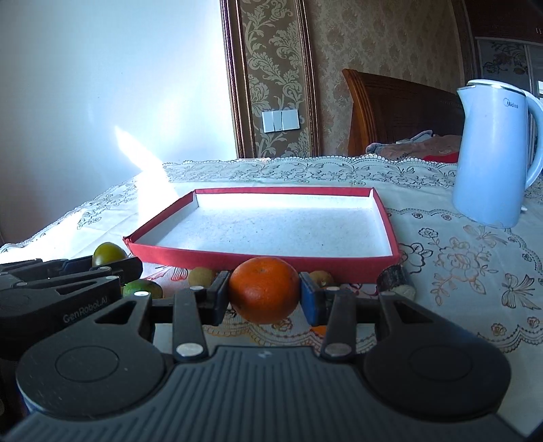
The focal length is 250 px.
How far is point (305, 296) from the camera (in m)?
0.115
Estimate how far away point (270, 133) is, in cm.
103.6
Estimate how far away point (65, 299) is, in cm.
8.0
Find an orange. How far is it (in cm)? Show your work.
Position in the image: (264, 284)
Edge pixels: (264, 256), (264, 323)
Size in the image = 323 - 256 = 67 px
True size: about 3.5 cm
Depth = focal length * true size / size in the image = 250 * 3.5 / 67 = 13.1 cm
